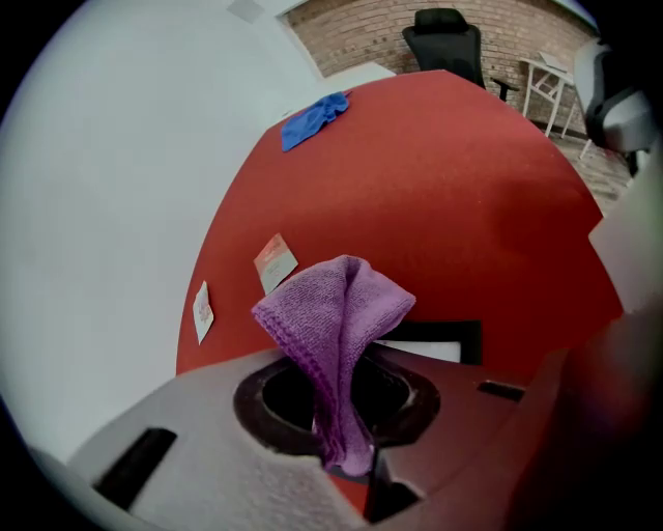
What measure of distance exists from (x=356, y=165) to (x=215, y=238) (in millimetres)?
363

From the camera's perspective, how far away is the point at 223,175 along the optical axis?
0.427m

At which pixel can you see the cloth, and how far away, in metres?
(334,311), 0.090 metres

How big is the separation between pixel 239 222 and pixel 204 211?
0.210 metres

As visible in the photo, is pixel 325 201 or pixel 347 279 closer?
pixel 347 279

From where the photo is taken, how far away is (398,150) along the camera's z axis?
0.190 m

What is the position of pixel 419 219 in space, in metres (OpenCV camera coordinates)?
(0.087, -0.045, 0.144)

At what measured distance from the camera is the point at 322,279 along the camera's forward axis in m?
0.098

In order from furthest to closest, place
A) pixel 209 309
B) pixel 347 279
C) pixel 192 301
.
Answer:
pixel 192 301 → pixel 209 309 → pixel 347 279

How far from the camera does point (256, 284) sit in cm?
21.0

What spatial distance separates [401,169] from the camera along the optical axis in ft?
0.574

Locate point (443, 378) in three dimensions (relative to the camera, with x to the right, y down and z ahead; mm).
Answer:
(47, 48, 49)

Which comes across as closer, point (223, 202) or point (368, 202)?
point (368, 202)

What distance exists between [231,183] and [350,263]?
0.575m

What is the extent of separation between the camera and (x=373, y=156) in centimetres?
20.6

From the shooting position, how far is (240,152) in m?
0.481

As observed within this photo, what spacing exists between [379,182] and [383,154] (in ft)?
0.209

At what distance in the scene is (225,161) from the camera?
428mm
